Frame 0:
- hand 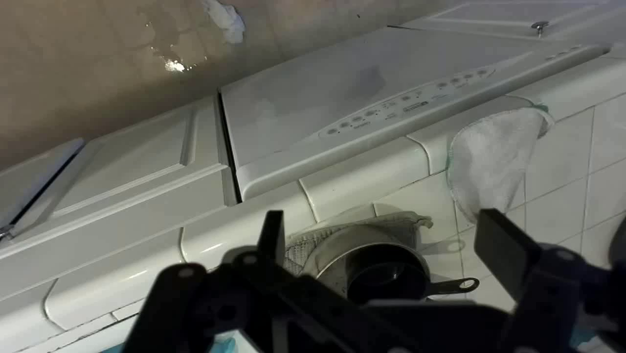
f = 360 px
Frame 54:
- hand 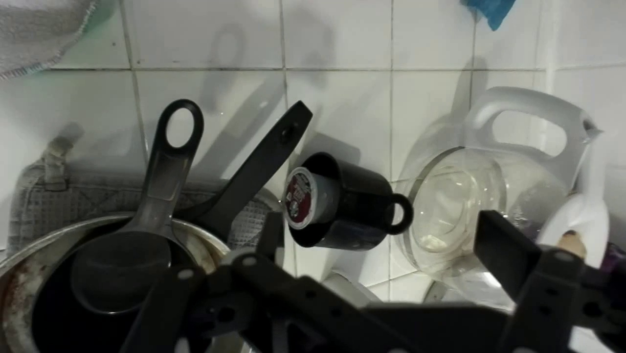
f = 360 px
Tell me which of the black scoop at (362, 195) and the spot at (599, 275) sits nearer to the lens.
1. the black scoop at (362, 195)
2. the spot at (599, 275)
2.
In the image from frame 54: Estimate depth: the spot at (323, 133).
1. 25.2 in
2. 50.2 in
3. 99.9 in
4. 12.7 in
4.
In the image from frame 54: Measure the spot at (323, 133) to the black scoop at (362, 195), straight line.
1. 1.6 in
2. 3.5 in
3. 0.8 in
2.
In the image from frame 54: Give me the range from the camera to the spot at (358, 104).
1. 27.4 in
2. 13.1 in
2.
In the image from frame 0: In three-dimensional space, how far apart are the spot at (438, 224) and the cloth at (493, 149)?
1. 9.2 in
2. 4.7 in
2.
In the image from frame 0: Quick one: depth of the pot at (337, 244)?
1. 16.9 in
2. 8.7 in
1.
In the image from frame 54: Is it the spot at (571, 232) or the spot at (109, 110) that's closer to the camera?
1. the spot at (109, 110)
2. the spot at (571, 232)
1.
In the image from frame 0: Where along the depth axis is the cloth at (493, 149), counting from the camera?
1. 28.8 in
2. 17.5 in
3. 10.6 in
2.
